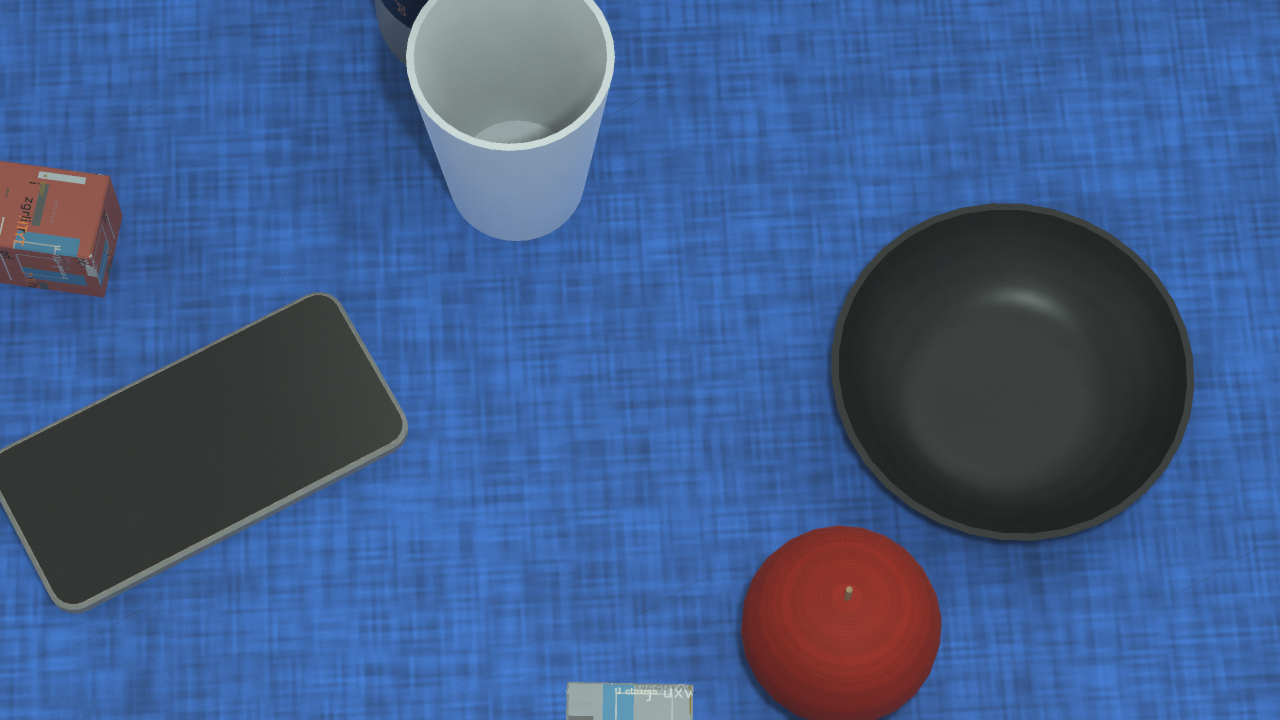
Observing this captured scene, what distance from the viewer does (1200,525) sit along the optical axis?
53.53 inches

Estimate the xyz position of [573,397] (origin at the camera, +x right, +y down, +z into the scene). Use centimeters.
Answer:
(-2.8, 1.6, 137.7)

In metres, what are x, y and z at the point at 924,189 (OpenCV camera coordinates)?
(0.121, -0.073, 1.415)

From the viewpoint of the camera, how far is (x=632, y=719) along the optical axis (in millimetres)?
1134

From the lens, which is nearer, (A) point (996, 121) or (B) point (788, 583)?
(B) point (788, 583)

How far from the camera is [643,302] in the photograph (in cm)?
139.4

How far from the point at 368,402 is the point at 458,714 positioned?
0.14 meters

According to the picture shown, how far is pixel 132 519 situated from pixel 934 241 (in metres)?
0.35

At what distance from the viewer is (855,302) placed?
4.464 ft

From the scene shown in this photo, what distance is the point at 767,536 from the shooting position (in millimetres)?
1356

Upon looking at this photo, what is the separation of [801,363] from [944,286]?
6.8 cm

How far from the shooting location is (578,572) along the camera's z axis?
134.9 centimetres

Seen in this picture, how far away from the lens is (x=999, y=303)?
1390 mm

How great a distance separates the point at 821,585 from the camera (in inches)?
50.13

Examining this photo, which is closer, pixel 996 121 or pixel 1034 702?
pixel 1034 702

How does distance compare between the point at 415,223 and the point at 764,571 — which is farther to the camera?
the point at 415,223

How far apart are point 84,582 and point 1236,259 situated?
499mm
